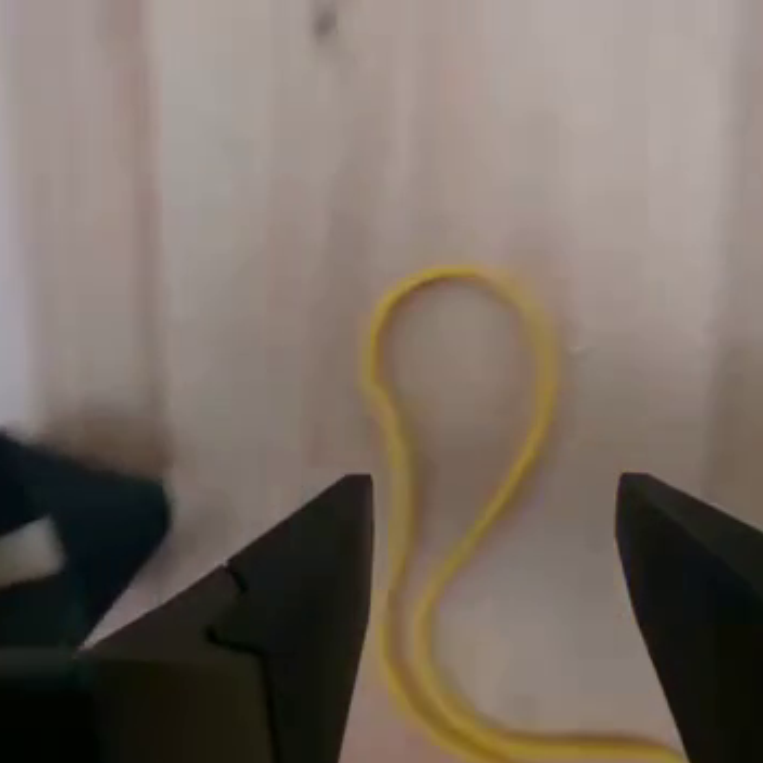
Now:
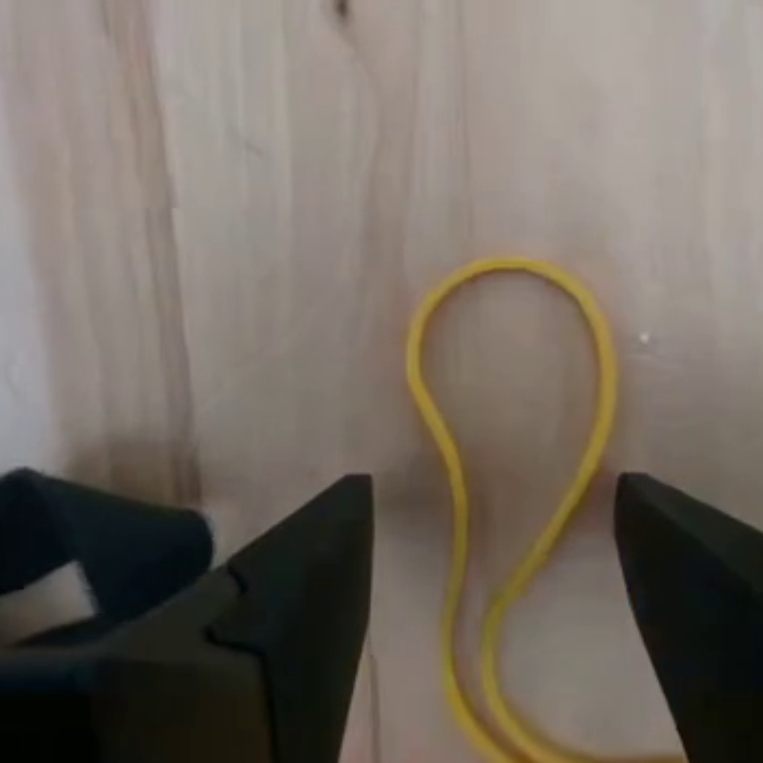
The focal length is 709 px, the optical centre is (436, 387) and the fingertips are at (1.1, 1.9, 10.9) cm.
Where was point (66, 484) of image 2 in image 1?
[39, 453]
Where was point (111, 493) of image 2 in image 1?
[82, 462]
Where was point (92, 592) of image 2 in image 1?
[62, 550]
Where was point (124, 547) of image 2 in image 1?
[93, 511]
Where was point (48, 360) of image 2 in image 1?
[31, 329]
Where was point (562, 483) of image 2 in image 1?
[503, 468]
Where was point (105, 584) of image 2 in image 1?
[75, 545]
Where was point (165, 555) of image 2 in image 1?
[130, 519]
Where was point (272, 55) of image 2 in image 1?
[261, 67]
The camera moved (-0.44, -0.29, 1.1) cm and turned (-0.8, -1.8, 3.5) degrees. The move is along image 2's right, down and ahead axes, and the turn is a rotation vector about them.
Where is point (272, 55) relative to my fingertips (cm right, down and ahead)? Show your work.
Match in image 1: (261, 67)
Lens distortion: small
Without the rotation = (261, 67) rotated by (0.8, 1.8, -3.5) degrees = (264, 68)
Shift in y = 68 − 55 = 13 px
Pixels from centre = 68 − 387 = -319 px
Depth = (focal length × move down − pixels from centre × move ahead) ÷ shift = (709 × (-0.29) − (-319) × 1.1) ÷ 13 = (-205.61 − (-350.9)) ÷ 13 = 145.29 ÷ 13 = 11.2 cm
Right of the camera = (x − centre x) × depth ÷ focal length = (272 − 436) × 11.2 ÷ 709 = -2.6 cm
Down from the camera = (y − centre y) × depth ÷ focal length = (55 − 387) × 11.2 ÷ 709 = -5.2 cm
From the fingertips = (right, down, depth) − fingertips = (-2.6, -5.2, 11.2) − (1.1, 1.9, 10.9) = (-3.7, -7.1, 0.3) cm
If I closed now, would that point be between the fingertips? no
